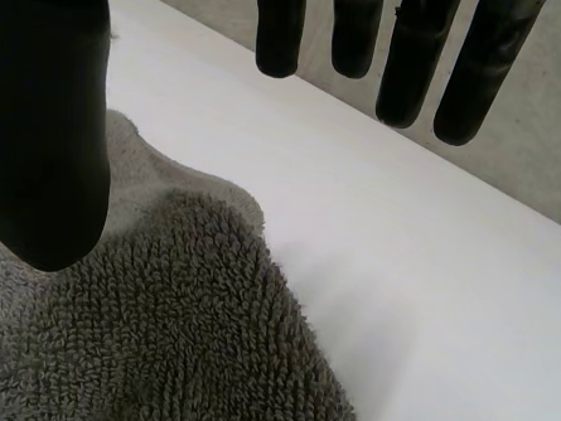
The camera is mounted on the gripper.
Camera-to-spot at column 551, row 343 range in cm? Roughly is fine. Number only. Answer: 36
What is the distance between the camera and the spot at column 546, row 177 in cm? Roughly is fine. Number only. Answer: 62
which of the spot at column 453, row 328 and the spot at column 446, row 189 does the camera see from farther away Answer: spot at column 446, row 189
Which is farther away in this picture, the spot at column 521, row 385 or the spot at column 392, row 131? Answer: spot at column 392, row 131
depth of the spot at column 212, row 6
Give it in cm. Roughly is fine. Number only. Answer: 78
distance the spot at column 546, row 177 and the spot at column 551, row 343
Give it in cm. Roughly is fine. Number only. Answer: 33
